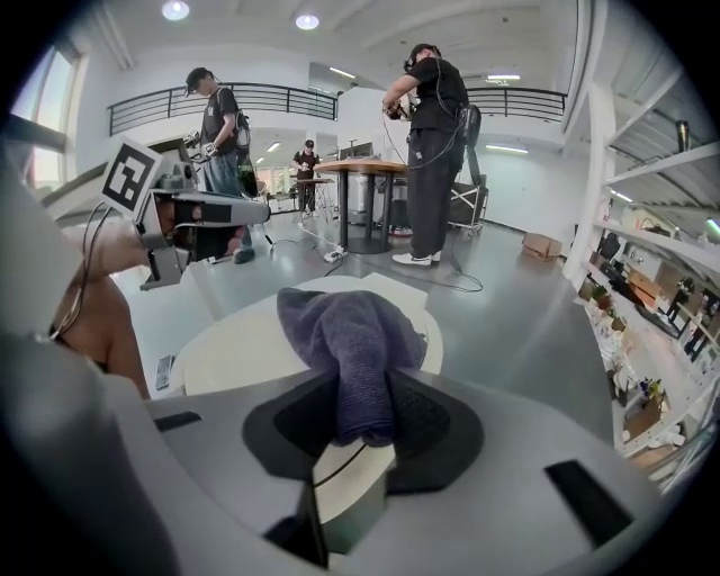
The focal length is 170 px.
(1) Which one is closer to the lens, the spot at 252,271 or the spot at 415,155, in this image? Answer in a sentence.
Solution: Of the spot at 252,271 and the spot at 415,155, the lower depth value goes to the spot at 415,155.
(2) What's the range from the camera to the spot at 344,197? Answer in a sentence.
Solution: The camera sees the spot at 344,197 at a depth of 144 cm.
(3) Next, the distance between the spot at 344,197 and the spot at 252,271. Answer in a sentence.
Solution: From the spot at 344,197 to the spot at 252,271 it is 101 cm.
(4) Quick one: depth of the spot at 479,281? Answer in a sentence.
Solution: The distance from the camera to the spot at 479,281 is 112 cm.
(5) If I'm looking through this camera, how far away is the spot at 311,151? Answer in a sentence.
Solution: The picture puts the spot at 311,151 at a depth of 274 cm.
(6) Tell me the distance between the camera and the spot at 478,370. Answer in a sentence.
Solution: The depth of the spot at 478,370 is 52 cm.
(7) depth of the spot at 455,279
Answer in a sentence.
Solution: Measured from the camera, the spot at 455,279 is 113 cm away.
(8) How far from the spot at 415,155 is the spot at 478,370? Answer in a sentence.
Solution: The distance from the spot at 478,370 to the spot at 415,155 is 115 cm.
